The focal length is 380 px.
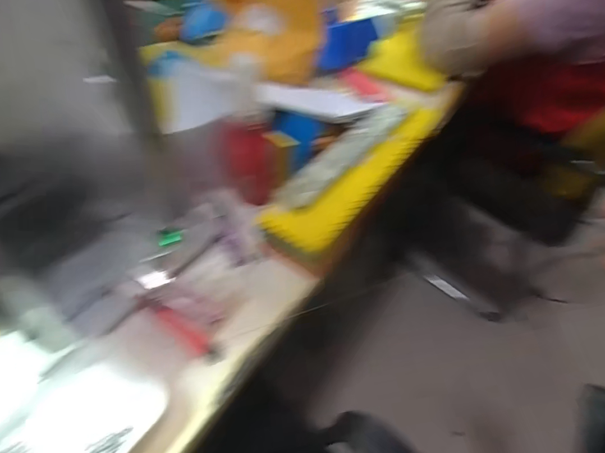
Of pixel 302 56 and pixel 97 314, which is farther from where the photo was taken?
pixel 302 56

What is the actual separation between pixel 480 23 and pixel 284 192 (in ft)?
1.758

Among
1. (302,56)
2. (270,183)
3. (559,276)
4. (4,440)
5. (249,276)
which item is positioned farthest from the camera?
(559,276)

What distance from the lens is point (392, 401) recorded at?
1.056 m

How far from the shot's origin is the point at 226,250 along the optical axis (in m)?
0.445

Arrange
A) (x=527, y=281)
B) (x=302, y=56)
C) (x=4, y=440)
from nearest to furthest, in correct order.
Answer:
(x=4, y=440) < (x=302, y=56) < (x=527, y=281)

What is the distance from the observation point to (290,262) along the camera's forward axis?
0.441 meters

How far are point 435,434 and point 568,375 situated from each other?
0.546 m

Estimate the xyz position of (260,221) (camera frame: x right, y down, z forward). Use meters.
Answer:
(-0.048, -0.006, 0.436)

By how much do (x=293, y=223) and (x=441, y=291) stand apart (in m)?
0.956

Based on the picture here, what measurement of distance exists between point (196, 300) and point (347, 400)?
0.785m

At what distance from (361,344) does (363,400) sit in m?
0.148

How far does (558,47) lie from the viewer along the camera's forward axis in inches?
27.40

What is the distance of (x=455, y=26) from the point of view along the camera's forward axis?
0.722 meters

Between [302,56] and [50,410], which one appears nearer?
[50,410]

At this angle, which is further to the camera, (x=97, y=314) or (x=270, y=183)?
(x=270, y=183)

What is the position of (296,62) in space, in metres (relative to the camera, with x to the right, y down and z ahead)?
(-0.012, -0.305, 0.706)

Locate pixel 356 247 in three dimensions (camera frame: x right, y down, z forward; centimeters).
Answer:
(15.7, 6.1, 111.0)

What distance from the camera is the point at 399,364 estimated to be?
3.567ft

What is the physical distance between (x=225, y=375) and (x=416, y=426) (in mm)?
874

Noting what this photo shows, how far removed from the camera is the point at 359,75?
760mm

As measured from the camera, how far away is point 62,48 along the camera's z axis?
34.3 centimetres

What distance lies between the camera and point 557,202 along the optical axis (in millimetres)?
841
